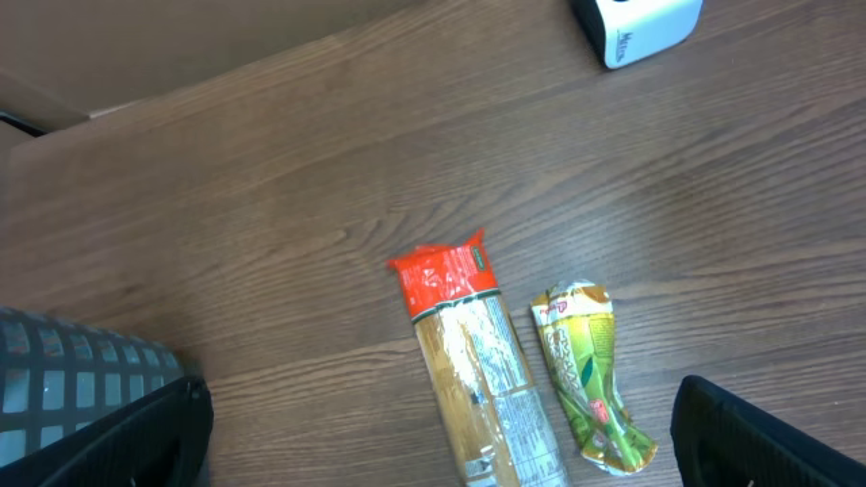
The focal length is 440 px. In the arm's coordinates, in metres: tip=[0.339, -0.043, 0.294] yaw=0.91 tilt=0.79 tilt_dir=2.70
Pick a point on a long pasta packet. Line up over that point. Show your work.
Long pasta packet: at (497, 425)
Spot straight below the gripper: (505, 389)
Offset right in the image ≈ -0.007 m
Offset up in the image ≈ -0.026 m
Image right, in the arm's axes = (cos(yaw), sin(yaw)) = (cos(0.91), sin(0.91)) = (0.614, 0.790)
Image up, in the arm's axes = (-sin(yaw), cos(yaw)) = (-0.790, 0.614)
Move = offset right × image right + offset up × image up = -0.007 × (0.614, 0.790) + (-0.026) × (-0.790, 0.614) = (0.016, -0.021) m
New position = tip + move = (0.339, -0.043) + (0.016, -0.021) = (0.355, -0.064) m
Length of the move = √(0.016² + (-0.021)²) = 0.026 m
Lined up already (within 0.02 m)? 0.026 ≥ 0.02, so no
